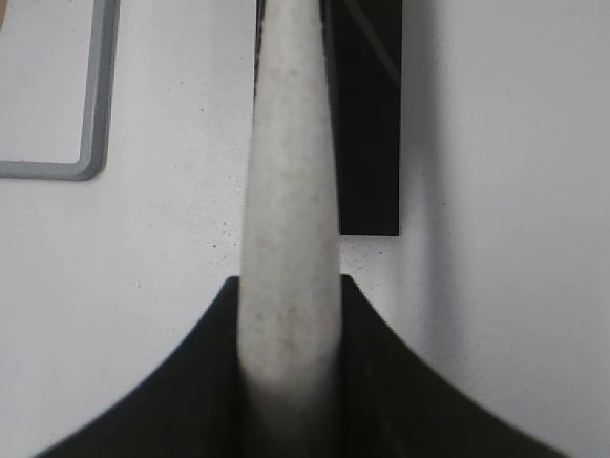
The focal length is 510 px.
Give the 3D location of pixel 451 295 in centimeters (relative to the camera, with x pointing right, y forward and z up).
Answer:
(7.4, 26.4, -3.4)

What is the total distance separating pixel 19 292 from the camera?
29.3 centimetres

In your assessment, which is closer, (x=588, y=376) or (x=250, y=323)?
(x=250, y=323)

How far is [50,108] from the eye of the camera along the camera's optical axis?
28.9 cm

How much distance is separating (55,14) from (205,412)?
29.4 cm

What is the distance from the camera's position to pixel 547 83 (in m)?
0.260

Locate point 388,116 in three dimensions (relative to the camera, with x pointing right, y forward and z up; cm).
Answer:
(4.4, 26.6, 5.9)

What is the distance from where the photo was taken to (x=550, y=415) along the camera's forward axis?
0.257m

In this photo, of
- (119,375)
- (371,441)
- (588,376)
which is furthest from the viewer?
(119,375)

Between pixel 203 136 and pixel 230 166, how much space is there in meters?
0.023

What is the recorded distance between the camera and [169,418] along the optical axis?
6.8cm

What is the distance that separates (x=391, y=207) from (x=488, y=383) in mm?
99

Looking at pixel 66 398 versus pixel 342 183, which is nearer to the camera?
pixel 342 183

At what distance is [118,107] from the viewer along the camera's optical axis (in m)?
0.289

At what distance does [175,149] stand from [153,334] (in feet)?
0.335

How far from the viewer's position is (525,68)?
26.2 cm

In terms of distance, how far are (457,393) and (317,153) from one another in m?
0.046

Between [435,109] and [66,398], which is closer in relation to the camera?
[435,109]

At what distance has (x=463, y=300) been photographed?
0.862 ft

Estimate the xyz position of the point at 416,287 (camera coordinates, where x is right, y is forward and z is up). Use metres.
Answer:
(0.057, 0.266, -0.030)

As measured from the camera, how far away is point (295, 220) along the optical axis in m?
0.090

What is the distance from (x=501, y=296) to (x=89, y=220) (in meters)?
0.224

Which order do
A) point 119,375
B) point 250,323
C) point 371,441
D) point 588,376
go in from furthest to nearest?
point 119,375, point 588,376, point 250,323, point 371,441
